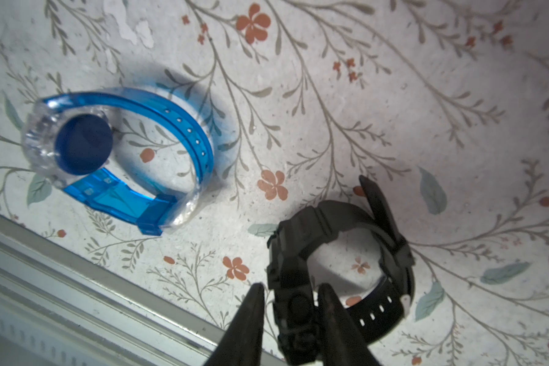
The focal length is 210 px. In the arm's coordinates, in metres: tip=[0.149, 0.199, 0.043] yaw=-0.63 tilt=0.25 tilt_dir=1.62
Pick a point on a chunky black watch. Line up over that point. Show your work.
Chunky black watch: at (376, 312)
Spot straight below the gripper: (292, 296)
Error right in the image ≈ 0.044 m
Error up in the image ≈ -0.023 m
Image right, in the arm's axes = (cos(yaw), sin(yaw)) = (cos(-0.63), sin(-0.63)) = (0.808, -0.589)
Image up, in the arm's axes = (-sin(yaw), cos(yaw)) = (0.589, 0.808)
Move = error right × image right + error up × image up = 0.044 × (0.808, -0.589) + (-0.023) × (0.589, 0.808) = (0.022, -0.044) m
Goal = tip + move = (0.149, 0.199) + (0.022, -0.044) = (0.171, 0.155) m
Length of the move = √(0.022² + (-0.044)²) = 0.049 m
Lined up before the move (within 0.02 m)? 0.049 ≥ 0.02, so no
